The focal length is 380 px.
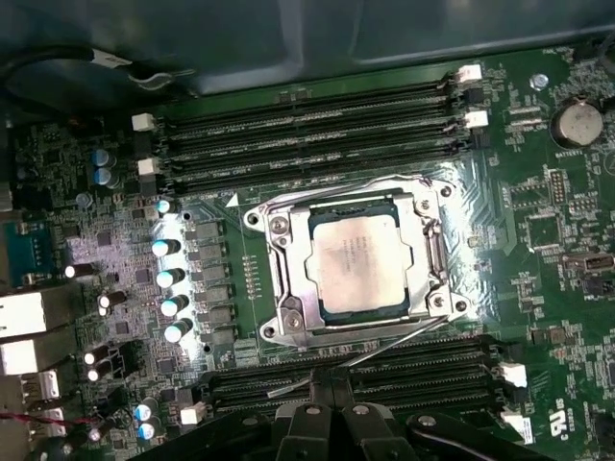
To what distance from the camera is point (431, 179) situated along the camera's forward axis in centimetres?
18.5

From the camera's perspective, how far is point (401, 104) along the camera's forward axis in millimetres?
184

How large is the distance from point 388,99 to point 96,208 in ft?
0.505

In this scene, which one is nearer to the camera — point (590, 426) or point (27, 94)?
point (27, 94)

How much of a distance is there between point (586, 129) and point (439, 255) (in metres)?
0.092

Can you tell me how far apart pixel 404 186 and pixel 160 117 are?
12.0 centimetres

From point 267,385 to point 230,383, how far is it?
19 mm

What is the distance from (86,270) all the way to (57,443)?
85 mm

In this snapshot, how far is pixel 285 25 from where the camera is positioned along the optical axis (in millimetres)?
139

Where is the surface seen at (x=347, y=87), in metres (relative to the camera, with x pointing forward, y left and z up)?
(0.185, -0.020, 0.072)

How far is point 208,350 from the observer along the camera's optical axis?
0.622ft

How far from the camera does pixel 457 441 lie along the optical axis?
9.8cm

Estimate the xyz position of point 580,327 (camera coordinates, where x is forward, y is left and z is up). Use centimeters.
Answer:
(18.7, -13.6, -4.5)

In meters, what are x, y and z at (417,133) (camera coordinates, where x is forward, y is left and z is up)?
(0.183, -0.054, 0.050)

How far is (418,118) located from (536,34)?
65 millimetres

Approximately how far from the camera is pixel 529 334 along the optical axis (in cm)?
18.7

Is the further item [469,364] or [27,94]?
[469,364]

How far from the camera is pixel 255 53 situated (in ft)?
0.522

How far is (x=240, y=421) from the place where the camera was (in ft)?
0.346

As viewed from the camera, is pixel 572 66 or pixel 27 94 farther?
pixel 572 66

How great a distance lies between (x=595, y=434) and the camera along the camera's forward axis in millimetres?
188
